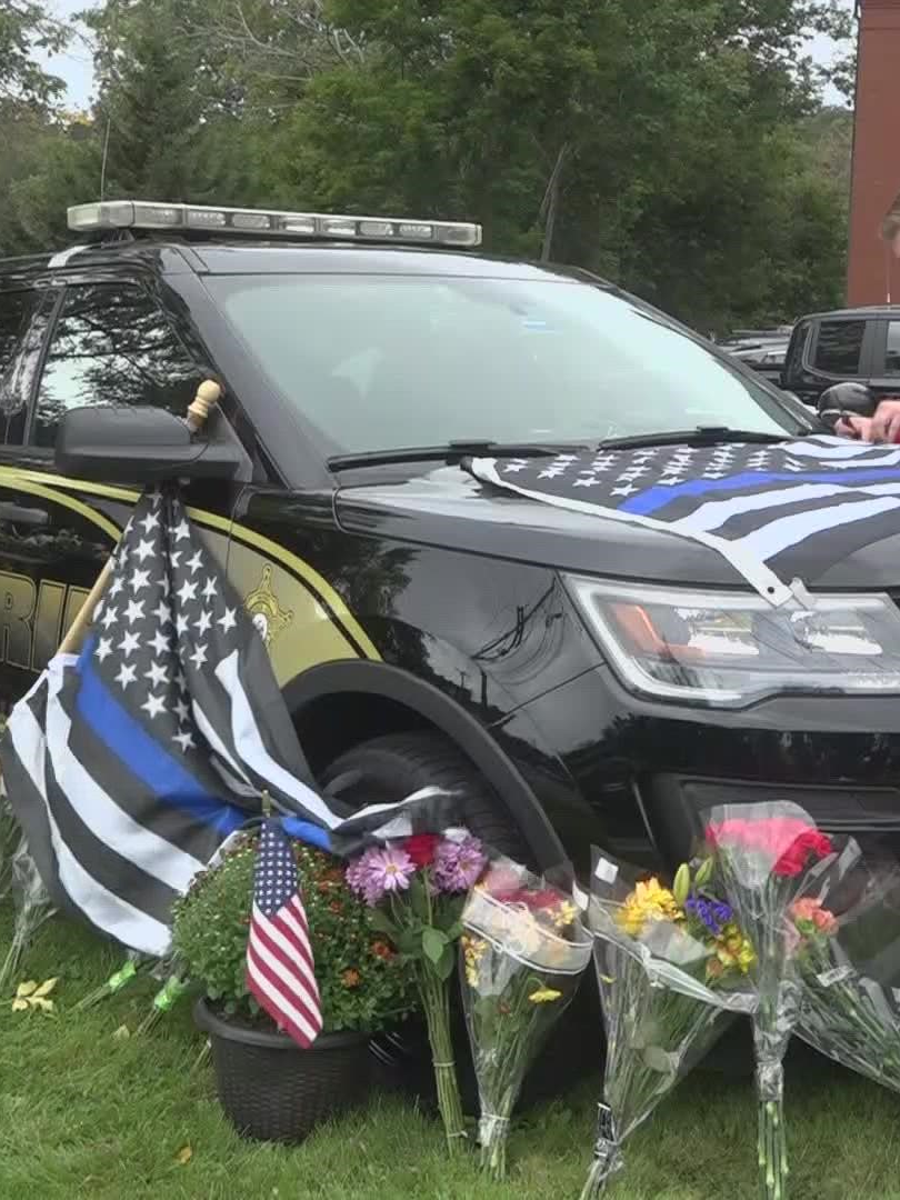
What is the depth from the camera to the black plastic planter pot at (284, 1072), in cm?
313.5
